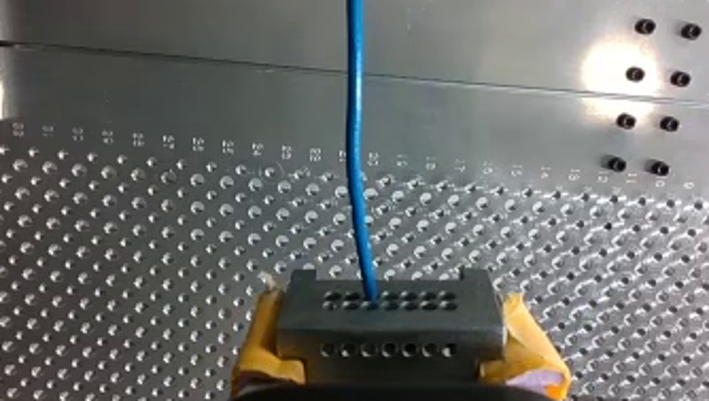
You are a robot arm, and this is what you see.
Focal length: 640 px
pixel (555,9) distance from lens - 0.411 m.
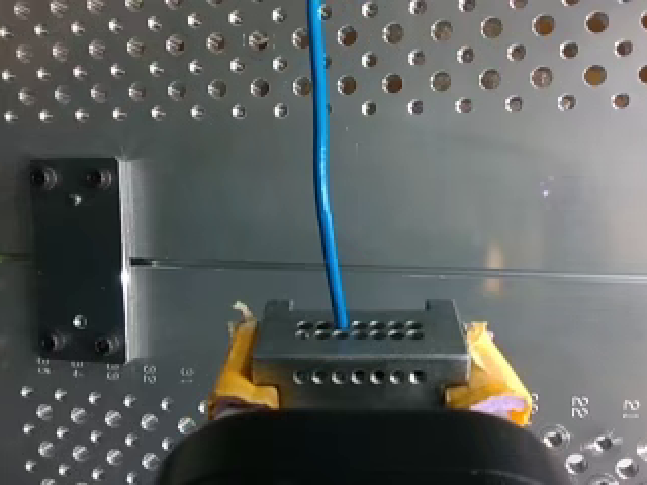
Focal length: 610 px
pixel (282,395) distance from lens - 0.118 m.
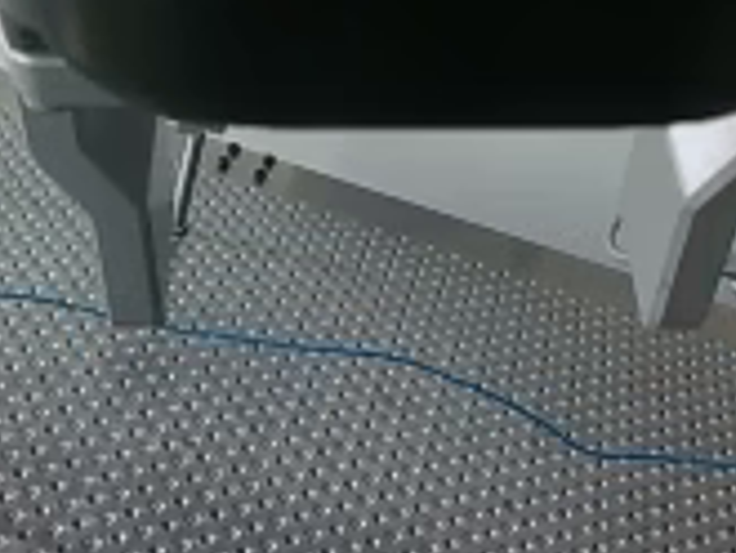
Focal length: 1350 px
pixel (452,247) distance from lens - 1.019 m.
